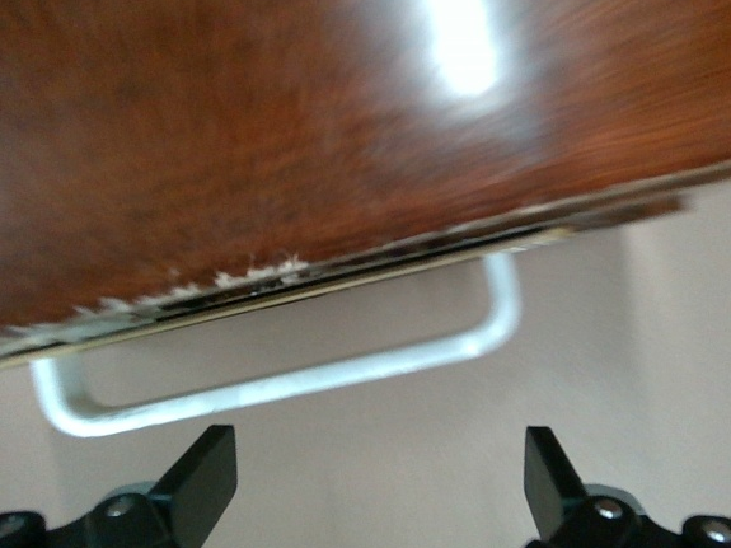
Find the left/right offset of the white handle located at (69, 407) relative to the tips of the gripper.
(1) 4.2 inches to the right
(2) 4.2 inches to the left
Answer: 2
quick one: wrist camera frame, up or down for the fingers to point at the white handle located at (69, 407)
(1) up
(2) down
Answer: 1
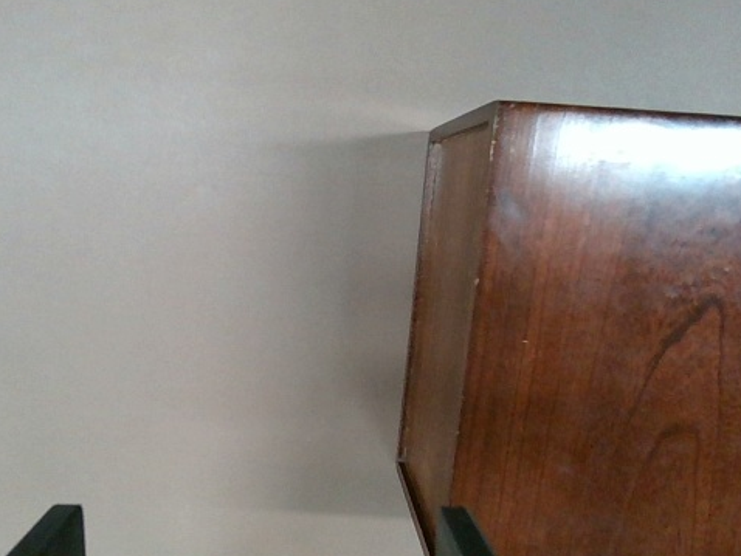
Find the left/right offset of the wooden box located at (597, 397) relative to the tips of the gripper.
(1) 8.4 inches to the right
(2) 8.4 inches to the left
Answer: 1
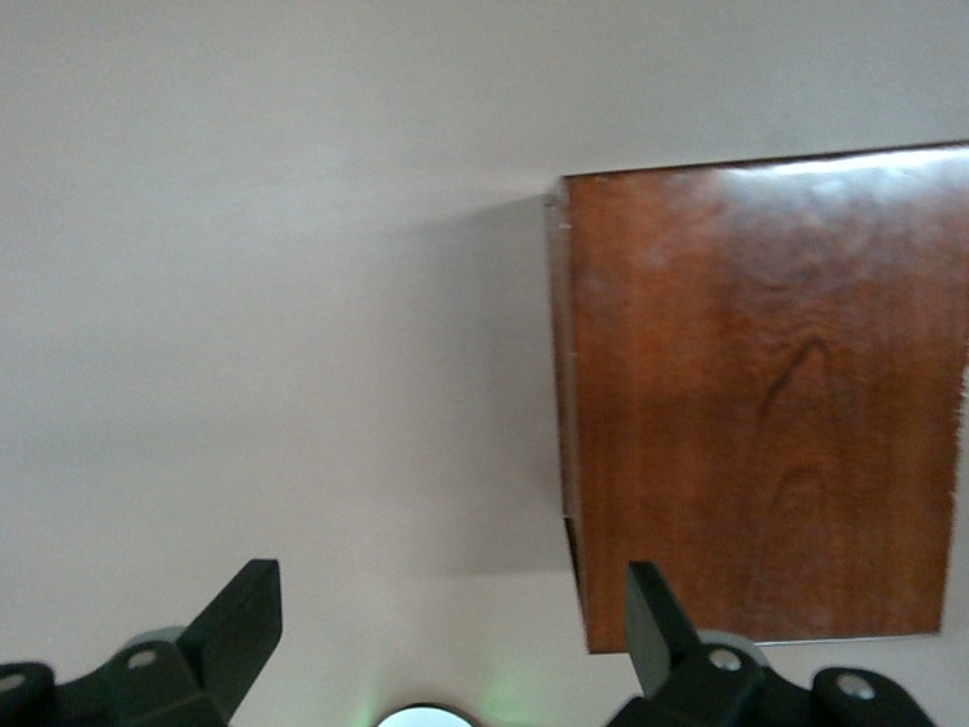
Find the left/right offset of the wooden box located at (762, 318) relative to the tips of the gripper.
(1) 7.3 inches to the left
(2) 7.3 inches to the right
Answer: 2
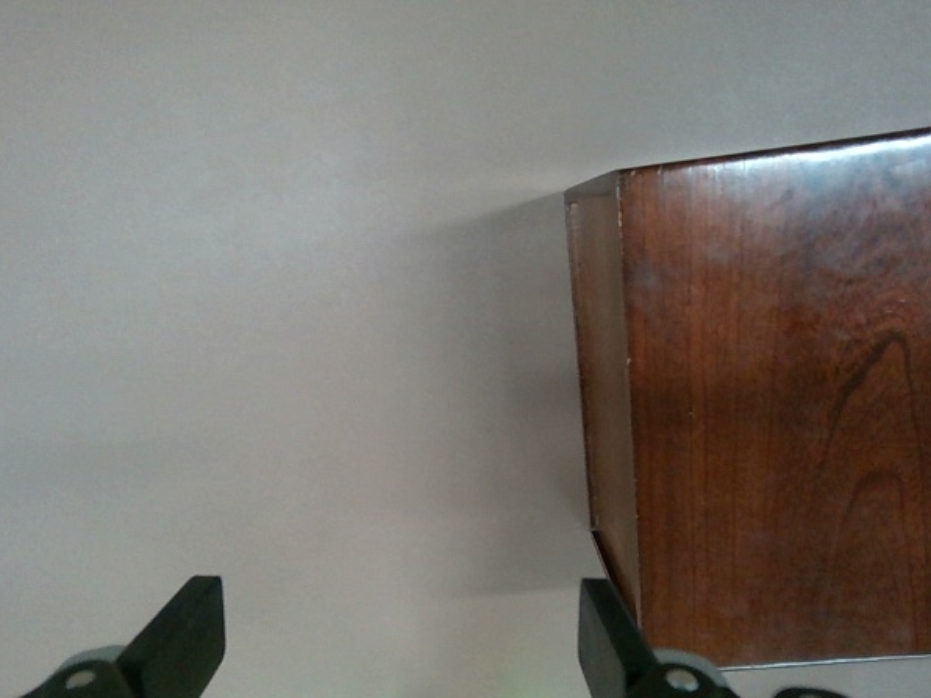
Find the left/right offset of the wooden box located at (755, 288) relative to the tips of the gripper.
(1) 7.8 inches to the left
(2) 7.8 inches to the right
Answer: 2
